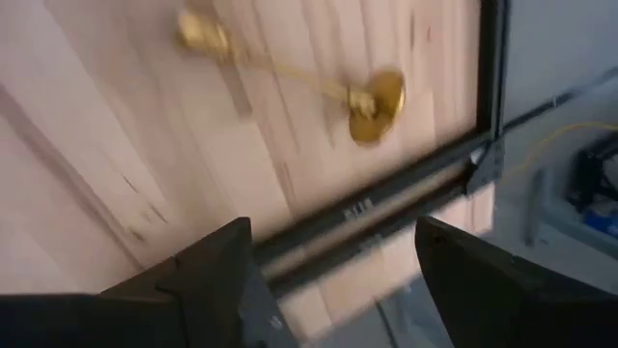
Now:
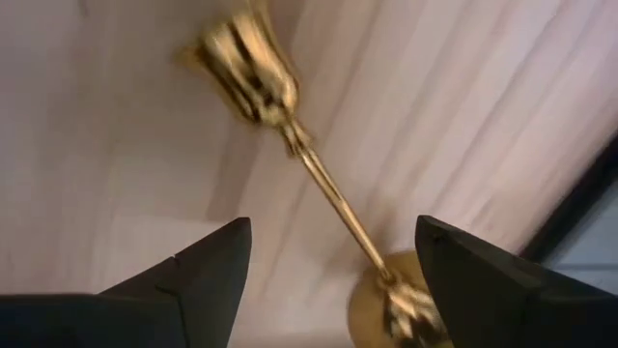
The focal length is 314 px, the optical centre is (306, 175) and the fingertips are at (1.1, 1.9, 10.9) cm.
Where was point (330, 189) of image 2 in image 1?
[294, 74]
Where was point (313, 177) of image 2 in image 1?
[279, 75]
